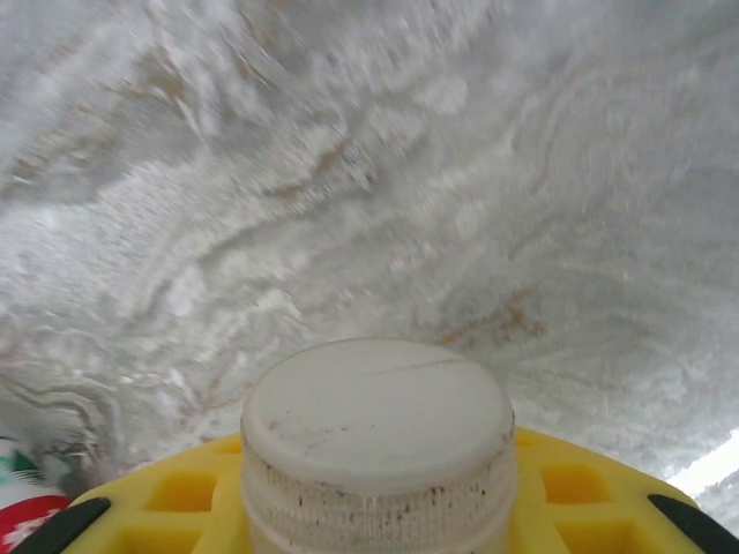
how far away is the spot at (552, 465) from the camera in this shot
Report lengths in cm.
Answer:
approx. 7.2 centimeters
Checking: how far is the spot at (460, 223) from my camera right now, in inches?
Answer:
approx. 5.4 inches
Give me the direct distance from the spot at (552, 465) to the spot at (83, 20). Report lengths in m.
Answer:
approx. 0.249 meters
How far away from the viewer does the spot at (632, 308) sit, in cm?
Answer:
approx. 12.0 centimeters
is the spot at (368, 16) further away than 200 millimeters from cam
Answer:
nope
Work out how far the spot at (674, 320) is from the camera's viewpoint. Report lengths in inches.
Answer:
approx. 4.6 inches
